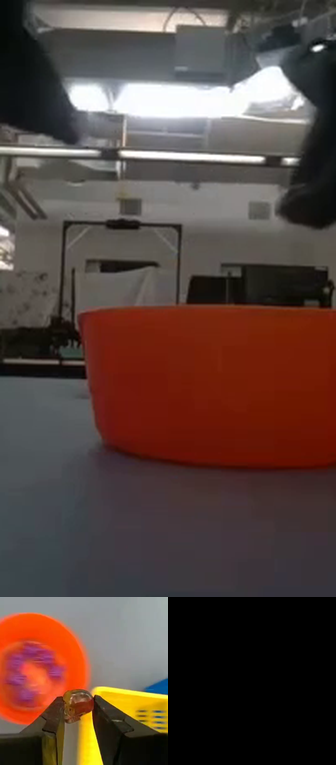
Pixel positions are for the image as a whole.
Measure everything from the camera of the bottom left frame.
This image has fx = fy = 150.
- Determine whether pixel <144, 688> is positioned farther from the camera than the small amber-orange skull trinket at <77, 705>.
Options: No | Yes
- Yes
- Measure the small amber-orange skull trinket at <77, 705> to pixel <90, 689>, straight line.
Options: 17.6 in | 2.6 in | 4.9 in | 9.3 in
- 4.9 in
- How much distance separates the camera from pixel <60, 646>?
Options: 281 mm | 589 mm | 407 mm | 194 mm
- 194 mm
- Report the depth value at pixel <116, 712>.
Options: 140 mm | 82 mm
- 82 mm
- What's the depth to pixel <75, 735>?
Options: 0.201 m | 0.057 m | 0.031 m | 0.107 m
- 0.201 m
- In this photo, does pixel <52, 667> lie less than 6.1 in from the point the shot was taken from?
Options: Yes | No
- No
